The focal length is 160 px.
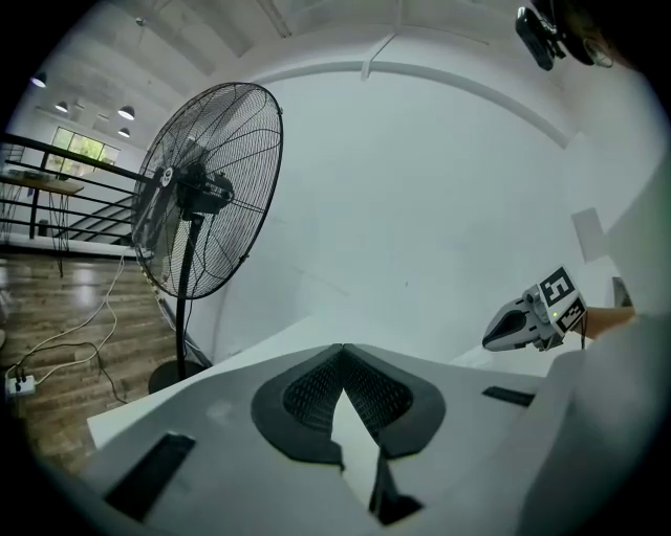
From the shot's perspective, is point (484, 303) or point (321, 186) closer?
point (484, 303)

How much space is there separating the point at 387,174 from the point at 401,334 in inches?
21.78

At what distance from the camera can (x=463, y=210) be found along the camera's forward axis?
432 mm

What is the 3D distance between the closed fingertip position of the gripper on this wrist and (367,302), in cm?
41.1

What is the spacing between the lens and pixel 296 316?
0.571 metres

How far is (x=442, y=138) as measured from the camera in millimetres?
446

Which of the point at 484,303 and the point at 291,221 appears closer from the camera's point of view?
the point at 484,303

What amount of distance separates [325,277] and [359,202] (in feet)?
0.951

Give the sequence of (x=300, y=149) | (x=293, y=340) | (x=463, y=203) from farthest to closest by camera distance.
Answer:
(x=300, y=149)
(x=463, y=203)
(x=293, y=340)

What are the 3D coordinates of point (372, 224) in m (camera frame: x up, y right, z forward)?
(0.146, 0.114, 0.513)

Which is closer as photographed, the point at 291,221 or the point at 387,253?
the point at 387,253

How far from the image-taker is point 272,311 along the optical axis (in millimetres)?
601

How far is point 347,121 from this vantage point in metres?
0.551

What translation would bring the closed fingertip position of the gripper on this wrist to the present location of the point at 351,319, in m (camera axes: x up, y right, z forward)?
(-0.122, 0.036, 0.407)

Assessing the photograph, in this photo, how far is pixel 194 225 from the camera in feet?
1.409

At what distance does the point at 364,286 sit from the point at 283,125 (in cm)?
91.6

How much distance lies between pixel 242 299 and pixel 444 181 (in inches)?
36.87

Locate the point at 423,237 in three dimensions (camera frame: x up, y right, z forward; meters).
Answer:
(0.100, 0.271, 0.469)

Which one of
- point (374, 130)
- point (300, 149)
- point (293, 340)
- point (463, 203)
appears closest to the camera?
point (293, 340)

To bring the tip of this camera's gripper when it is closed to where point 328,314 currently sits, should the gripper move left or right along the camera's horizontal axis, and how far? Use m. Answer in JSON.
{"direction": "left", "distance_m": 0.042}

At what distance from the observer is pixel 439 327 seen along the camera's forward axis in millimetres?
442

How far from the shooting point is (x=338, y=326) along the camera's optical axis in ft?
1.732

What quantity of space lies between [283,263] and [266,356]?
1.229 feet

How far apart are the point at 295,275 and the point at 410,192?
1.666 ft

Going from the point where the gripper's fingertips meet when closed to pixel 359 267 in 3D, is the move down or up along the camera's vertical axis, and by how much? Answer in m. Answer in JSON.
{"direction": "up", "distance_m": 0.055}

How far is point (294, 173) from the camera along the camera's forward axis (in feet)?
1.984

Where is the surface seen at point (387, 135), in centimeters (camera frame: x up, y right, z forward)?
(52.7, 19.3, 50.5)
